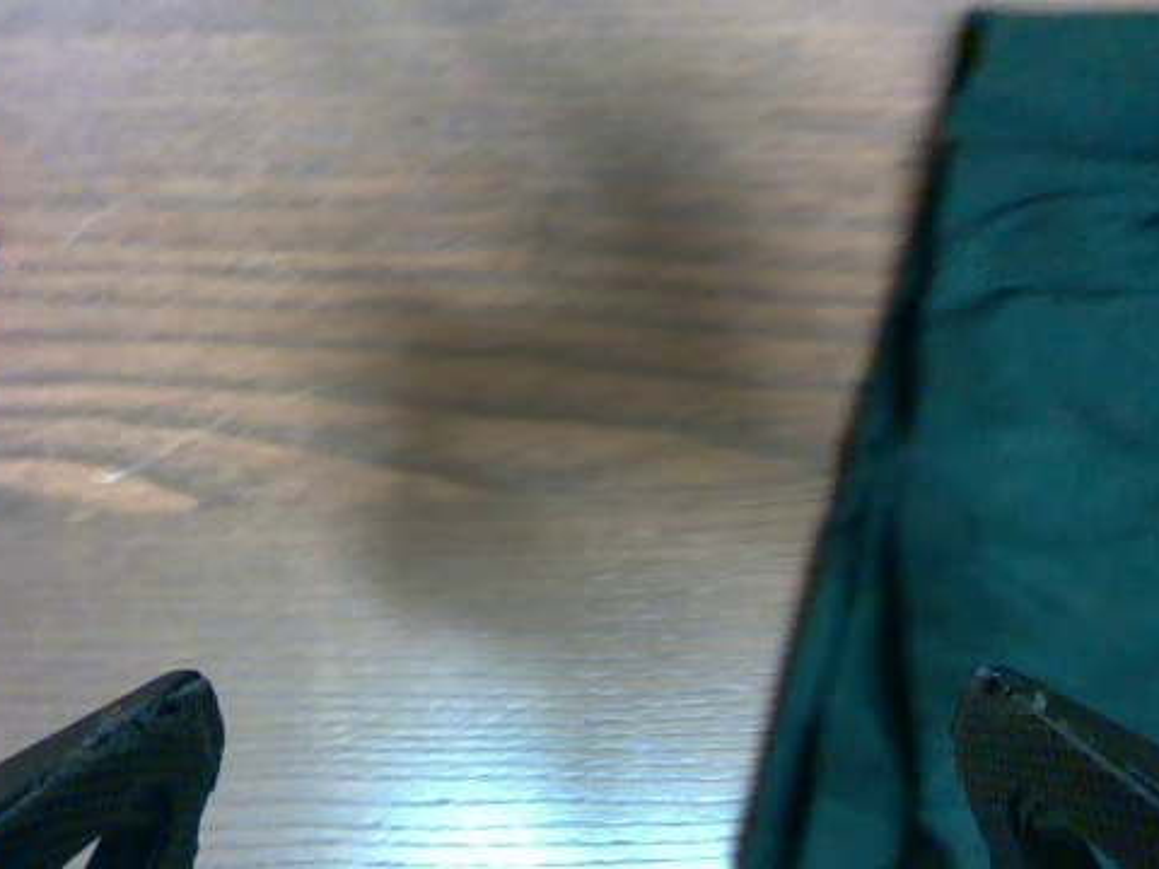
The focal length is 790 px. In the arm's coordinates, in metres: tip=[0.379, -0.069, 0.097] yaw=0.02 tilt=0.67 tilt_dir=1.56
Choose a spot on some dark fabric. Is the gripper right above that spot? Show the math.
Dark fabric: pixel (1092, 529)
Going straight down, the gripper lands at: (576, 658)
Error right in the image ~ 0.134 m
Error up in the image ~ 0.033 m
Image right, in the arm's axes = (cos(yaw), sin(yaw)) = (cos(0.02), sin(0.02)) = (1.000, 0.020)
Image up, in the arm's axes = (-sin(yaw), cos(yaw)) = (-0.020, 1.000)
Move = error right * image right + error up * image up = 0.134 * (1.000, 0.020) + 0.033 * (-0.020, 1.000) = (0.133, 0.036) m
New position = tip + move = (0.379, -0.069) + (0.133, 0.036) = (0.512, -0.033) m
Distance to move = sqrt(0.133**2 + 0.036**2) = 0.138 m
Lined up (within 0.02 m)? 0.138 >= 0.02, so no
